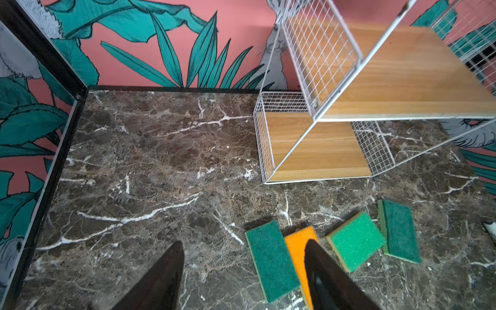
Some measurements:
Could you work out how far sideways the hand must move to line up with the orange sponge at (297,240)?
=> 11.5 cm to the right
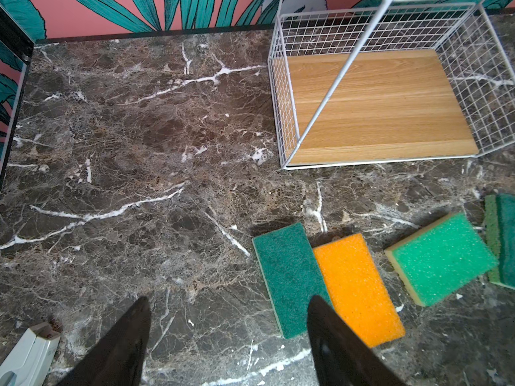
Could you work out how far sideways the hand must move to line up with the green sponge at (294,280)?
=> 8.7 cm to the right
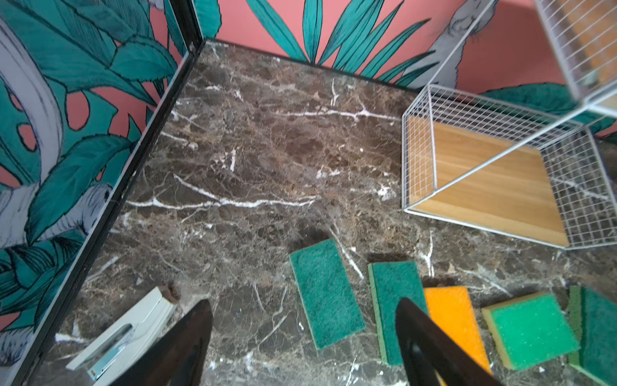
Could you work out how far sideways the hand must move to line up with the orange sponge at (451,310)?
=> 21.3 cm to the right
